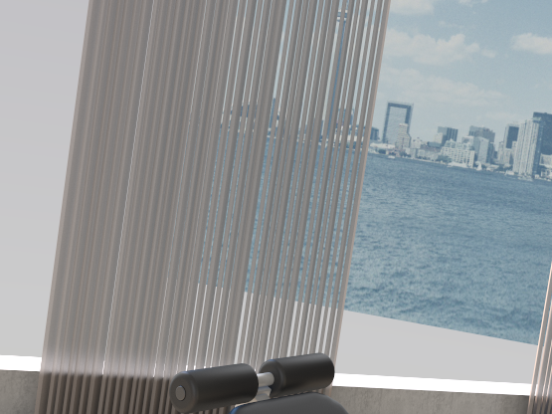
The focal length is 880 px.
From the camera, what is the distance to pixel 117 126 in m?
3.16

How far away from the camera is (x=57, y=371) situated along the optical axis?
3222 millimetres

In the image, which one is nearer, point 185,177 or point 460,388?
point 185,177

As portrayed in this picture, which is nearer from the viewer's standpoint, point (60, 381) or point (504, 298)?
point (60, 381)

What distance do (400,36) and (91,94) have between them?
3019cm

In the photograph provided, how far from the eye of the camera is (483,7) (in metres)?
31.5

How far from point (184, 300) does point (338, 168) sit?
767 mm

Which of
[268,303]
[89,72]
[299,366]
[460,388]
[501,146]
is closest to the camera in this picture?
[299,366]

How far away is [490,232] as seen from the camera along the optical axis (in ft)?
104

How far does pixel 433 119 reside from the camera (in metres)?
32.1

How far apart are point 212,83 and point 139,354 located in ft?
3.37

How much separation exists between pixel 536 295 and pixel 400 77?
30.8ft

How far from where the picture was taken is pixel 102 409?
3.28 metres

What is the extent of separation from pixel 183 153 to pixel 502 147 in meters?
29.6

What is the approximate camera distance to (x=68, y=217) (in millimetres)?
3173

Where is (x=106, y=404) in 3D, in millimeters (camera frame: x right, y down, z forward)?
(-613, 718, 3268)

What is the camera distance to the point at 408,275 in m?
32.6

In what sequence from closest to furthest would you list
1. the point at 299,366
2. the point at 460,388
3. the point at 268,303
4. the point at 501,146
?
1. the point at 299,366
2. the point at 268,303
3. the point at 460,388
4. the point at 501,146

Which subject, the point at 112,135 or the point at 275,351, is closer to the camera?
the point at 112,135

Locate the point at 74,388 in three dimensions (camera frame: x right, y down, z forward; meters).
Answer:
(-0.72, 0.65, 3.23)

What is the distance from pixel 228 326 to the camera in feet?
11.0

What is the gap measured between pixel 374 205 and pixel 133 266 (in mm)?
29857

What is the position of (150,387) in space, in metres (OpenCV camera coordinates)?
(-0.46, 0.67, 3.34)
